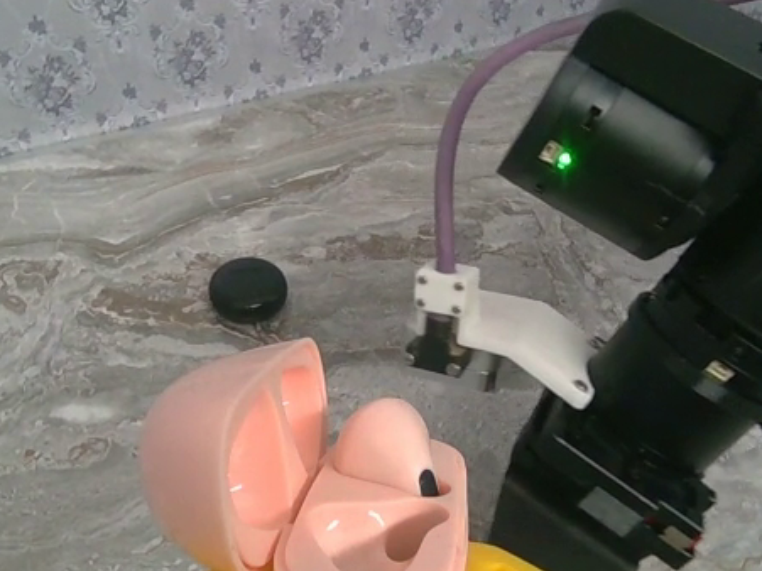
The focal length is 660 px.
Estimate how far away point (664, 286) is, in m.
0.212
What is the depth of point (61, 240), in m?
0.452
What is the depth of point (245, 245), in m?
0.464
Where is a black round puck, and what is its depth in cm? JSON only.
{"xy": [247, 291], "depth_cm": 41.0}
